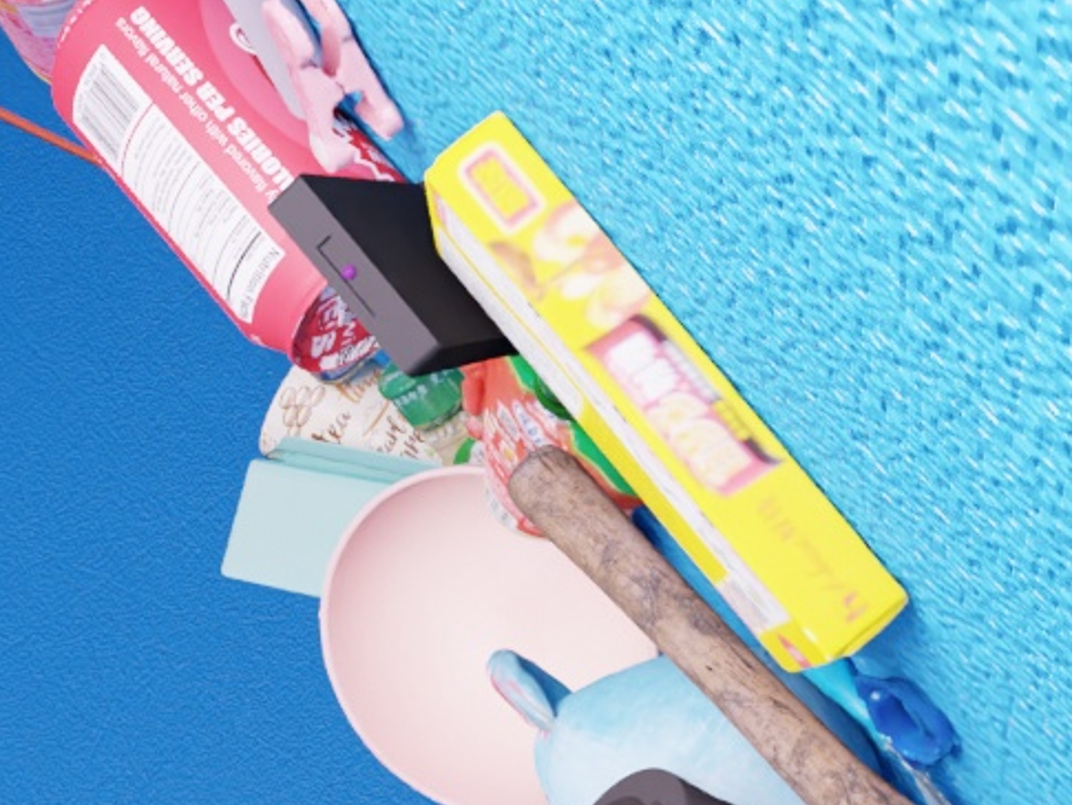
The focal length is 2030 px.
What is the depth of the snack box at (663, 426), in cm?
50.9
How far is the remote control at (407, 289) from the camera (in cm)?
56.1
